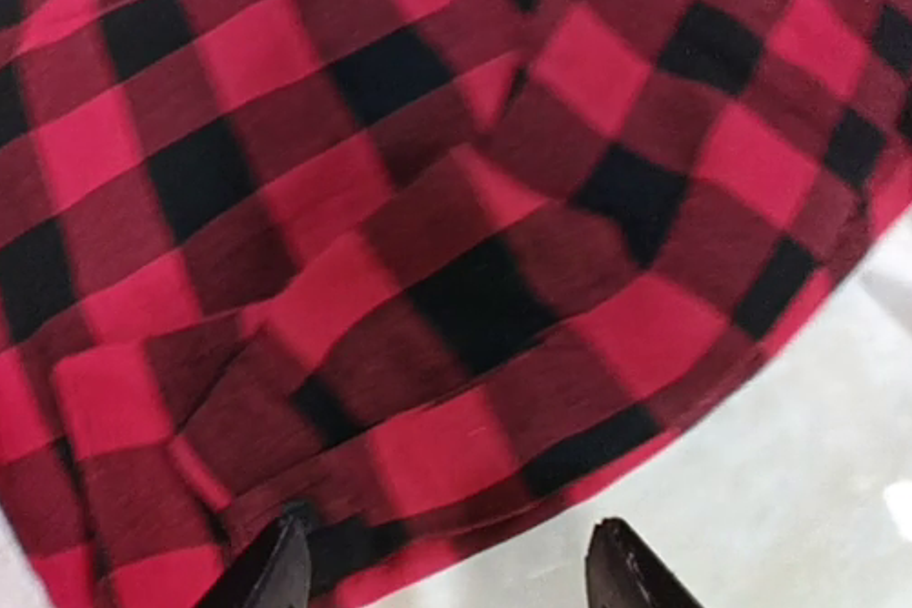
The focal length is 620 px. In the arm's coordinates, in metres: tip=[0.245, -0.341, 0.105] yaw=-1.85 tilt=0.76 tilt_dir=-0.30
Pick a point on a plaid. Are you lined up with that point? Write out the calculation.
Plaid: at (399, 153)
Spot straight below the gripper: (440, 502)
Error right in the image ≈ -0.016 m
Error up in the image ≈ 0.117 m
Image right, in the arm's axes = (cos(yaw), sin(yaw)) = (cos(-1.85), sin(-1.85)) = (-0.276, -0.961)
Image up, in the arm's axes = (-sin(yaw), cos(yaw)) = (0.961, -0.276)
Move = error right · image right + error up · image up = -0.016 · (-0.276, -0.961) + 0.117 · (0.961, -0.276) = (0.117, -0.017) m
Goal = tip + move = (0.245, -0.341) + (0.117, -0.017) = (0.362, -0.358) m
Distance to move = √(0.117² + (-0.017)²) = 0.118 m
Lined up (within 0.02 m)? 0.118 ≥ 0.02, so no
